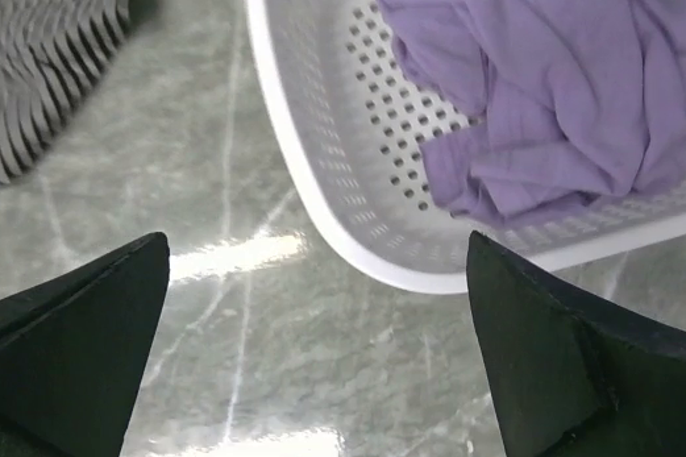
Should the camera pan right to bring the crumpled lavender-purple t-shirt near [560, 66] to the centre of the shot? Answer in JSON.

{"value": "yes"}

Which side of the photo is the black-and-white striped garment near [7, 66] not on, left or right? Answer in JSON.

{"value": "right"}

